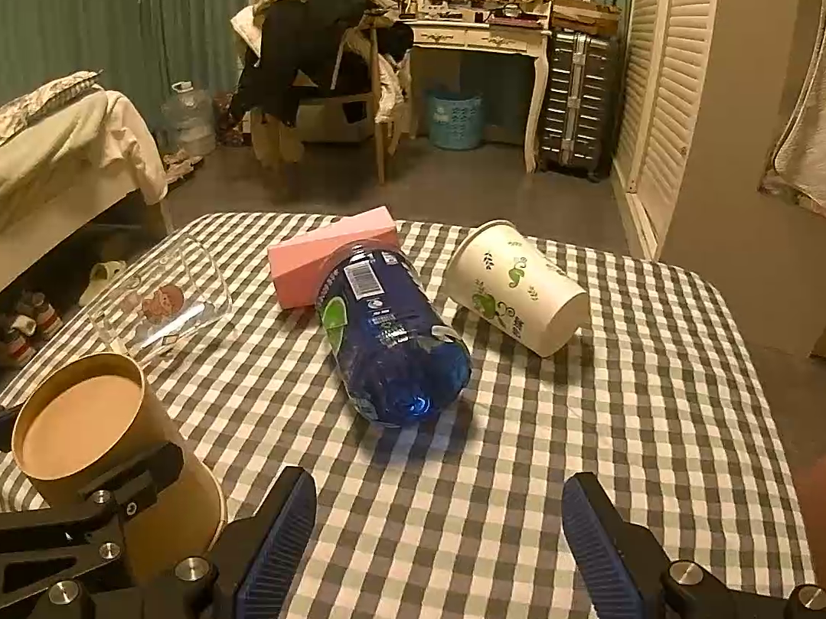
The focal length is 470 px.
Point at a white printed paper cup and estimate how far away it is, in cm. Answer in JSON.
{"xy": [497, 274], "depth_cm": 29.6}
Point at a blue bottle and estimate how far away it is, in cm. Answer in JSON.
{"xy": [403, 363], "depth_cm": 23.3}
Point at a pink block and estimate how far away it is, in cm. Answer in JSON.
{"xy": [297, 260], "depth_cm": 31.6}
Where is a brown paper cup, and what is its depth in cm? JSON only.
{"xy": [93, 412], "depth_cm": 15.8}
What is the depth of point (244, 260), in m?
0.403
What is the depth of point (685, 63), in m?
1.070
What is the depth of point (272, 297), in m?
0.360
